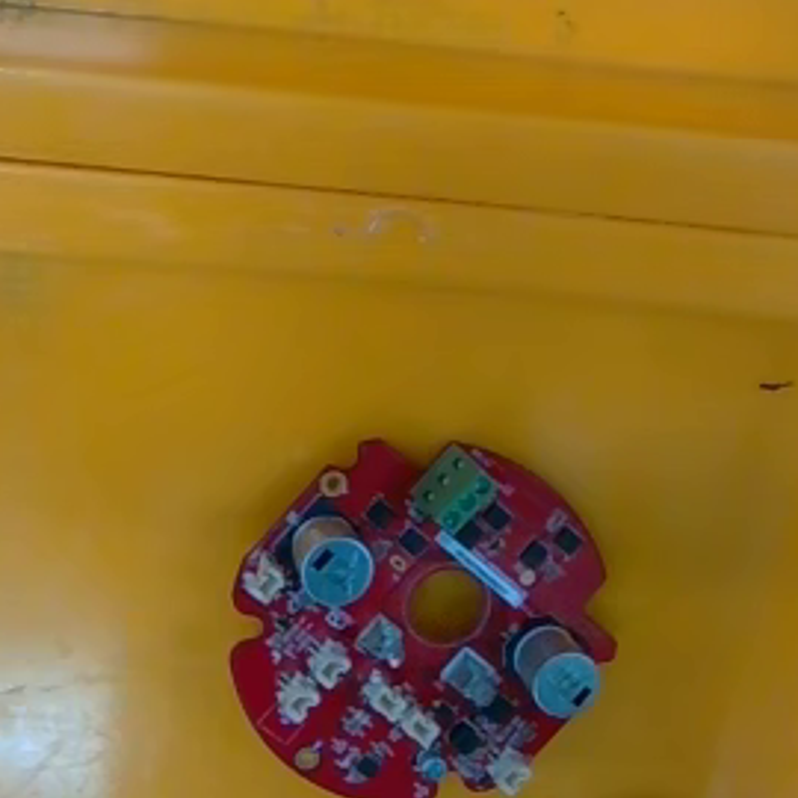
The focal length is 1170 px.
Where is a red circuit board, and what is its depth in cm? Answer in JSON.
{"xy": [359, 698], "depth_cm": 27.5}
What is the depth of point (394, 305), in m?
0.262
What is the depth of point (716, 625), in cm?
28.8
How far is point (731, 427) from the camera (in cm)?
27.2
